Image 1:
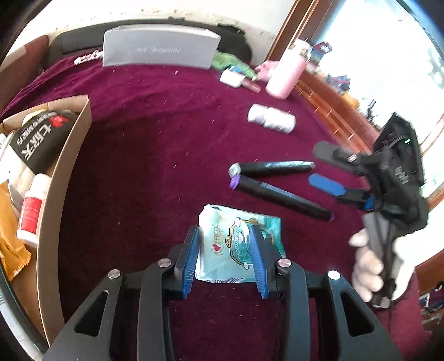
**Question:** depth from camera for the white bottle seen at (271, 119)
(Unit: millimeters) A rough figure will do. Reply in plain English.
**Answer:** It's about 251 millimeters away.

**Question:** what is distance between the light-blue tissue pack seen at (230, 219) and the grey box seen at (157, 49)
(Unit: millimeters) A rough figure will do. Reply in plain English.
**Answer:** Estimated: 411 millimeters.

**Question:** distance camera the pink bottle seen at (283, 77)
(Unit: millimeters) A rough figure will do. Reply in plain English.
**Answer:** 350 millimeters from the camera.

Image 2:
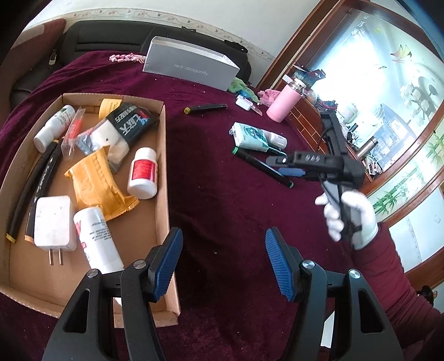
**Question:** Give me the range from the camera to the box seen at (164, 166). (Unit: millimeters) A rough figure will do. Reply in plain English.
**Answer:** 180 millimeters or so.

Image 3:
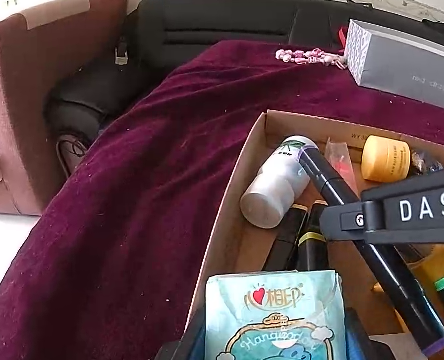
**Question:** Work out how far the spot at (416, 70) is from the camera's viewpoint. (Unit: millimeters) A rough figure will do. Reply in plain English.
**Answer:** The depth is 393 millimeters.

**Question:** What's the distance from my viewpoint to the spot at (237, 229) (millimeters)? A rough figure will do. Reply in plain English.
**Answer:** 179 millimeters.

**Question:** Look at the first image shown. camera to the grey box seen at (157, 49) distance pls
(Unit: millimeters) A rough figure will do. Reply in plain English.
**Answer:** The depth is 278 millimeters.

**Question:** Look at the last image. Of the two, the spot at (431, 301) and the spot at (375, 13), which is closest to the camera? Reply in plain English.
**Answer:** The spot at (431, 301) is closer to the camera.

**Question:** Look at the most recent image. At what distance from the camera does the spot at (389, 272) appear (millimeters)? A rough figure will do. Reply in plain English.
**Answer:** About 117 millimeters.

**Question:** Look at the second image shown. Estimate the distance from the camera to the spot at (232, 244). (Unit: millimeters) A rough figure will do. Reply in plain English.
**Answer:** About 206 millimeters from the camera.

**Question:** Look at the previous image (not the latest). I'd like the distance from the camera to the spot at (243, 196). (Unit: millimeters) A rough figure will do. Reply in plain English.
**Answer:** Somewhere near 264 millimeters.

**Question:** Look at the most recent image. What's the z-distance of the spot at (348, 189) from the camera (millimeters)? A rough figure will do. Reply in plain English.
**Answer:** The depth is 161 millimeters.

